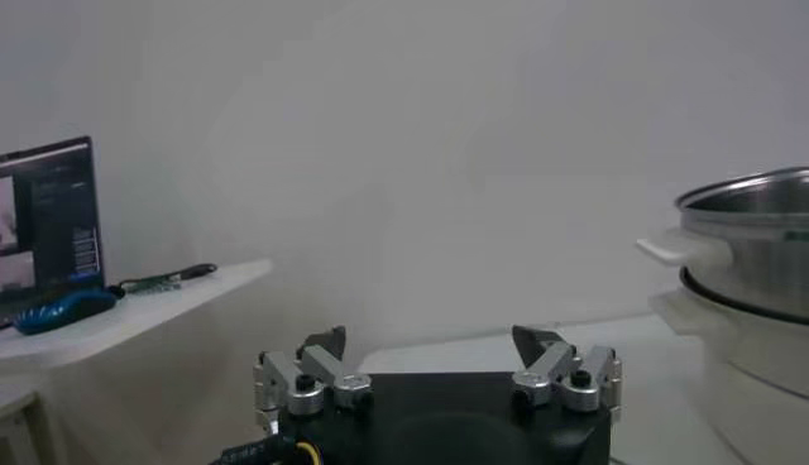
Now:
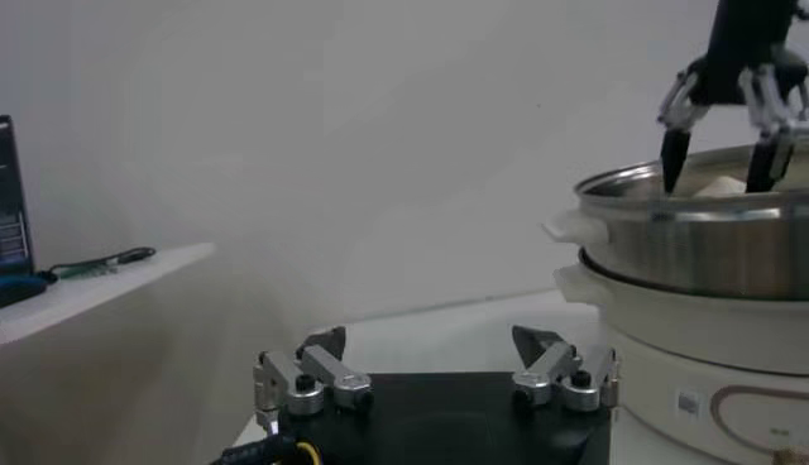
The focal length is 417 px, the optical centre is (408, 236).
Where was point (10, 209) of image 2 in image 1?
[85, 224]
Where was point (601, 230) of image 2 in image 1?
[722, 251]
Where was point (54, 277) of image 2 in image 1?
[123, 292]
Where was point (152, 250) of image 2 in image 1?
[213, 267]
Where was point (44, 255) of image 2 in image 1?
[114, 271]
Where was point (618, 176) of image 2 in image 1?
[724, 189]
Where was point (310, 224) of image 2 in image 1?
[367, 242]
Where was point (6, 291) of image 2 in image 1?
[79, 306]
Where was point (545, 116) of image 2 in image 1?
[622, 127]
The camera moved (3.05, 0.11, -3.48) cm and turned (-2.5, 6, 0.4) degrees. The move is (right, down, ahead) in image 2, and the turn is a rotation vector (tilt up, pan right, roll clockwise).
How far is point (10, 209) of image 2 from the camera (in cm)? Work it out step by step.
Same point in image 1: (85, 224)
Lens distortion: small
With the camera's turn undone = (85, 224) rotated by (2.5, -6, -0.4) degrees = (8, 206)
Disparity in y = 206 - 209 = -3 px, too small to triangulate
Depth ≈ 63.0 cm
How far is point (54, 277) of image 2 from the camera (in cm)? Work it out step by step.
Same point in image 1: (123, 292)
Lens distortion: small
With the camera's turn undone = (123, 292) rotated by (2.5, -6, -0.4) degrees = (56, 280)
Disparity in y = 280 - 277 = 3 px, too small to triangulate
Depth ≈ 56.3 cm
